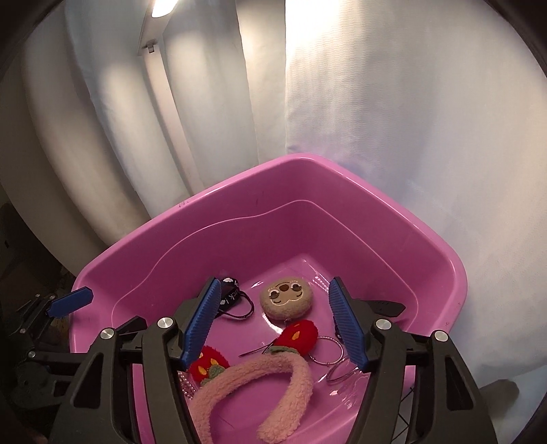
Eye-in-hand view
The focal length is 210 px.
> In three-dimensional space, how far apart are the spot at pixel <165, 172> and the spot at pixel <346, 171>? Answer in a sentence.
Going straight from the spot at pixel <165, 172> to the spot at pixel <346, 171> covers 0.323 metres.
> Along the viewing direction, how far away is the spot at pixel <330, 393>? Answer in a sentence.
The estimated depth of the spot at pixel <330, 393> from the camera is 0.217 metres.
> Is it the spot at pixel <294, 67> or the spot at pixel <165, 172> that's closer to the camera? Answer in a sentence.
Between the spot at pixel <294, 67> and the spot at pixel <165, 172>, the one that comes first in depth is the spot at pixel <294, 67>.
